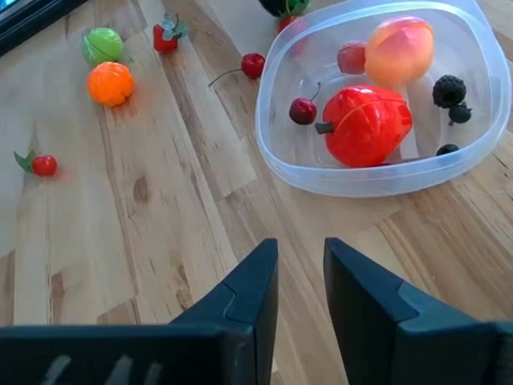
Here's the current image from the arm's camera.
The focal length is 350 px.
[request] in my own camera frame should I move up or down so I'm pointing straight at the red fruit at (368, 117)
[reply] up
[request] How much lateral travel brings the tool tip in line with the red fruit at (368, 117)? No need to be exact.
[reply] 2 inches to the right
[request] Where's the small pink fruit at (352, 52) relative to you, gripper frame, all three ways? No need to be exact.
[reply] 2 inches to the right, then 3 inches up, then 10 inches forward
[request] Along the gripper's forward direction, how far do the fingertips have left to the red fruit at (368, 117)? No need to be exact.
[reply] approximately 6 inches
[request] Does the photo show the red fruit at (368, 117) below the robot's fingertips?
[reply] no
